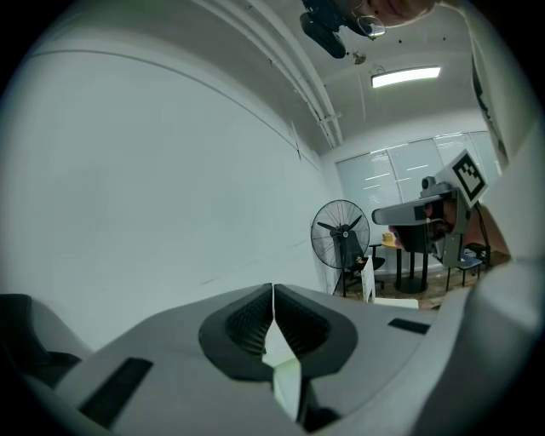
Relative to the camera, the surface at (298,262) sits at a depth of 104 centimeters.
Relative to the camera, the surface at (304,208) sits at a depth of 135 centimeters.
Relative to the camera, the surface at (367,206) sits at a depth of 226 centimeters.
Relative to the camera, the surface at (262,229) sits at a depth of 76 centimeters.
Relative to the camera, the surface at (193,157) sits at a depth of 48 centimeters.
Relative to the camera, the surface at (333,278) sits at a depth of 191 centimeters.
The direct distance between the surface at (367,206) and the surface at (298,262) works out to 220 centimeters.
